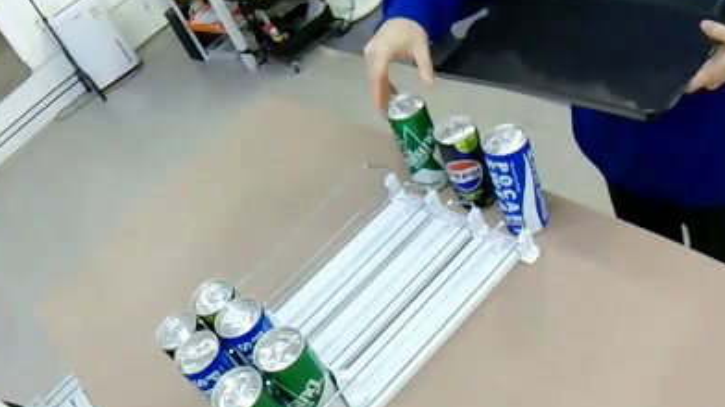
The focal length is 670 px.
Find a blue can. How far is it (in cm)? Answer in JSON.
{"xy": [204, 359], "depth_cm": 64.7}
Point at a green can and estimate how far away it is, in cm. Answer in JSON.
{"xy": [409, 117], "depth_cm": 80.1}
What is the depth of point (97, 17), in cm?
376.4
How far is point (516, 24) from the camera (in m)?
0.820
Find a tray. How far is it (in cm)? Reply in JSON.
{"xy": [614, 45], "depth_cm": 70.5}
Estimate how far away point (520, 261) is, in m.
0.755
